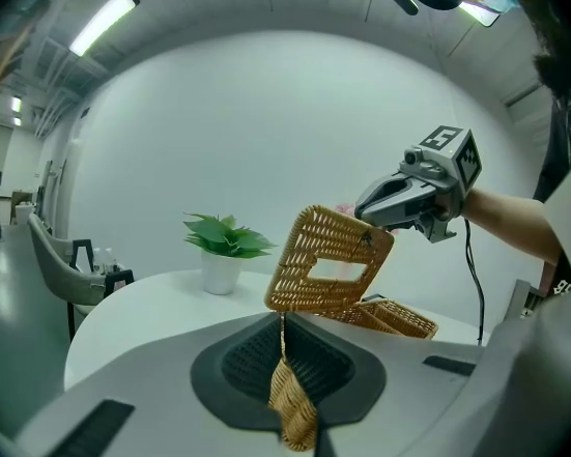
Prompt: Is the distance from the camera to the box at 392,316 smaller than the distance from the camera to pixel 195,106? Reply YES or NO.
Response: YES

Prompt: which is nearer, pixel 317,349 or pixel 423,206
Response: Of pixel 423,206 and pixel 317,349, the one nearer the lens is pixel 317,349.

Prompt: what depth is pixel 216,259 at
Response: The range from the camera to pixel 216,259 is 30.0cm.

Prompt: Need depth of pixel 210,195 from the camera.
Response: Pixel 210,195 sits 62.7cm from the camera.

